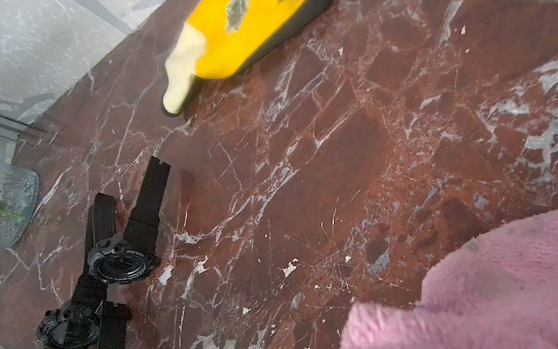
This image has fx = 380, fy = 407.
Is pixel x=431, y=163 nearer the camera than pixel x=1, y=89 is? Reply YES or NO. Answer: YES
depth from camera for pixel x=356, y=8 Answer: ~30.8cm
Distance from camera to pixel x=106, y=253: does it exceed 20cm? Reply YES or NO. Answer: YES
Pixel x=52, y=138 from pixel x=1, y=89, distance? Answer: ~18.0cm
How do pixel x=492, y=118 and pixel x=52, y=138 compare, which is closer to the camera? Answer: pixel x=492, y=118
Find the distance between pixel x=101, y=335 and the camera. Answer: ~38.1cm
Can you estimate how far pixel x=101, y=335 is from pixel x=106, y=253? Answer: ~7.2cm
